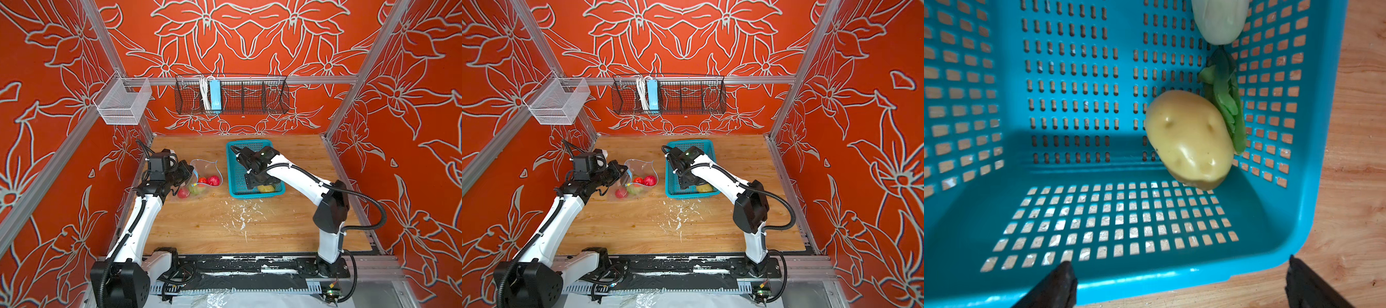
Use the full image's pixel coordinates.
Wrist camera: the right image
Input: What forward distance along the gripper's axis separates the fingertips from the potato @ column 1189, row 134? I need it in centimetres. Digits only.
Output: 10.3
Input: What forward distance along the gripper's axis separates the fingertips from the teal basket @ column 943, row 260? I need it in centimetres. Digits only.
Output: 2.4
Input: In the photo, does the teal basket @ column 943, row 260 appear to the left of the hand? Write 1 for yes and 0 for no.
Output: 1
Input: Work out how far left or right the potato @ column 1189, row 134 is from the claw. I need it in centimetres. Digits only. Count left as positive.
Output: -0.9
